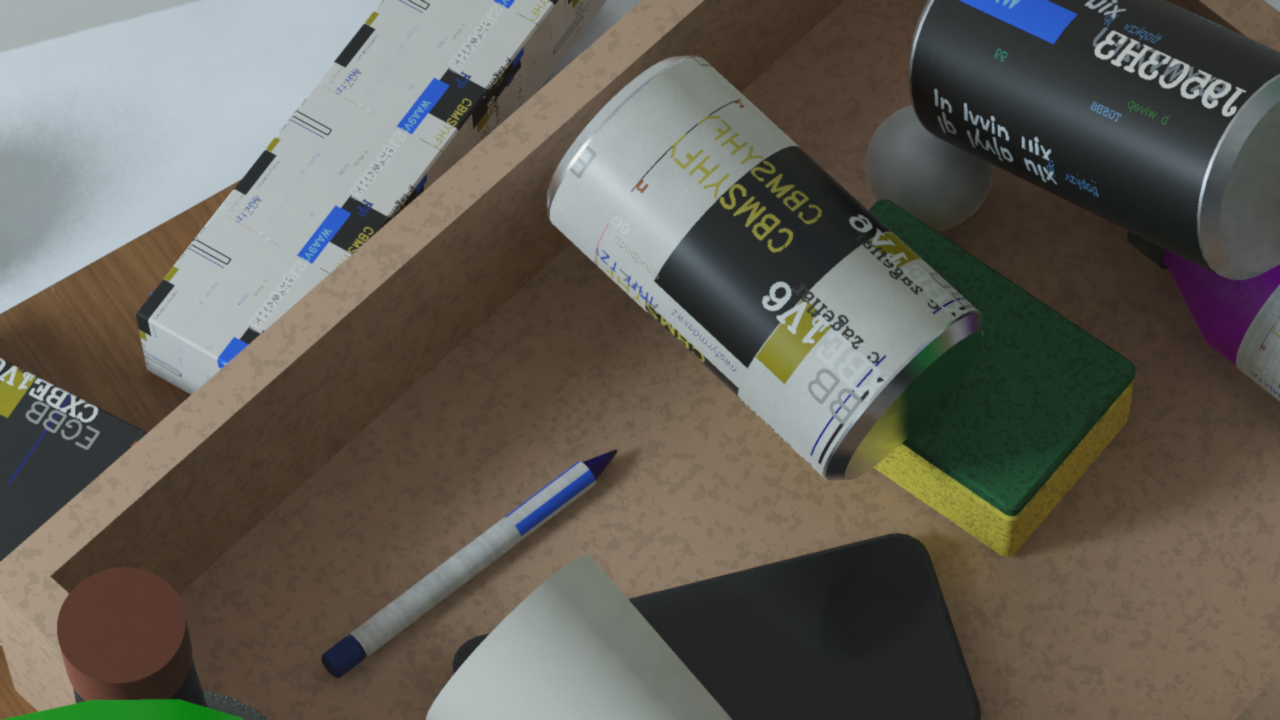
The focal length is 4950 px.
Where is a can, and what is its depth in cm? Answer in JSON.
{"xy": [763, 266], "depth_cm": 142.1}
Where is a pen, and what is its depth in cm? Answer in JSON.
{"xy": [464, 565], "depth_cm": 148.1}
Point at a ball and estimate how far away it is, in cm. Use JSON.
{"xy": [925, 172], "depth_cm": 151.4}
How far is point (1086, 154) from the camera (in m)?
1.442
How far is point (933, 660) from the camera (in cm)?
146.4
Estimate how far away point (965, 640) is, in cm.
147.6
